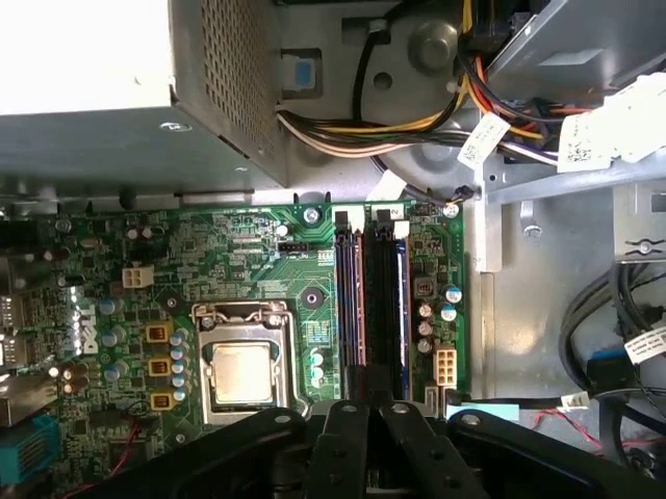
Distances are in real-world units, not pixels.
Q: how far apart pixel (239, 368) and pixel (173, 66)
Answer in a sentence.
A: They're about 17.3 cm apart.
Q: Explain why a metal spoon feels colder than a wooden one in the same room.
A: Metal conducts heat away from your hand faster than wood does.
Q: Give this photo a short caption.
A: Gripper over an open desktop computer
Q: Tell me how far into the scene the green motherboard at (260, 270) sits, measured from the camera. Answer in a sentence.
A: It's about 21.7 cm away.
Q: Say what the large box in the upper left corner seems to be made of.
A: It seems to be made of bare sheet metal.
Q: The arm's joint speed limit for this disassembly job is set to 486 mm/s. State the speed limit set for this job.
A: 486 mm/s
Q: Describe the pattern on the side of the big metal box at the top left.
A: It has a grid of many small holes punched through it.
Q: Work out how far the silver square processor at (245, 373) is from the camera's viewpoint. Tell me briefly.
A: Roughly 21.5 cm from the viewpoint.
